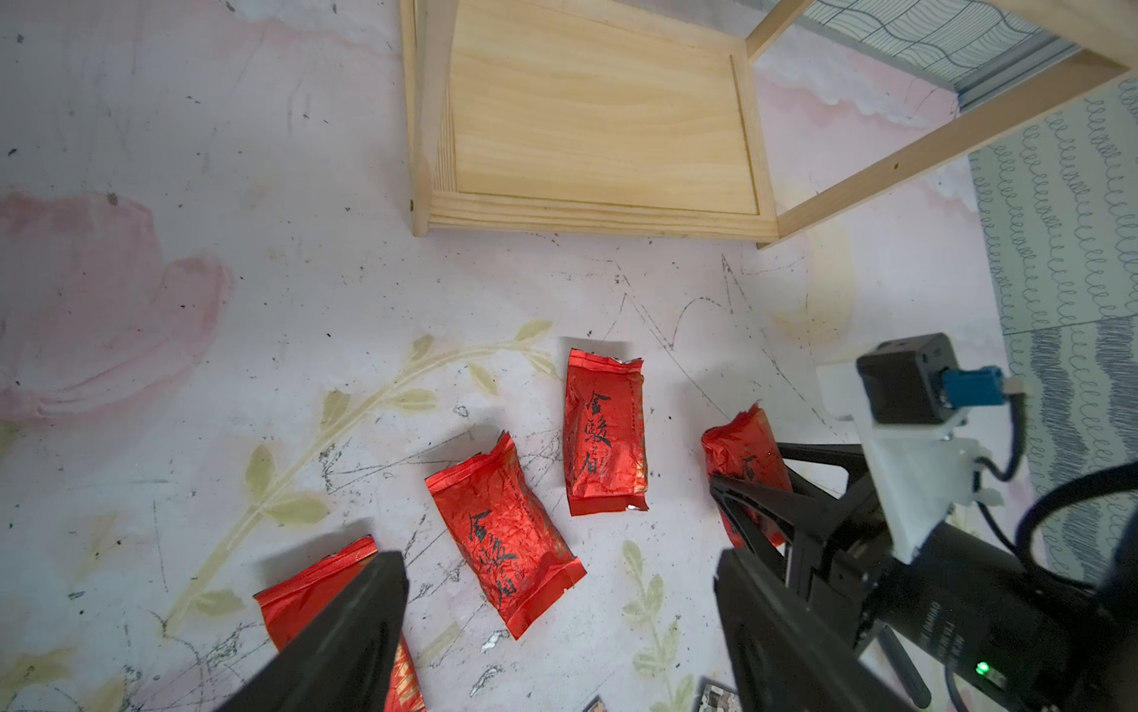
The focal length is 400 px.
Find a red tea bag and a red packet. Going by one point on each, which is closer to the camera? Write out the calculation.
Red tea bag: at (741, 448), depth ≈ 26.9 cm
Red packet: at (519, 557), depth ≈ 22.6 cm
Depths: 22.6 < 26.9
Closer: red packet
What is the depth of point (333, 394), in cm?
22.9
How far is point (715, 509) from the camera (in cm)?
31.1
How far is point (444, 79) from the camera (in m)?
0.139
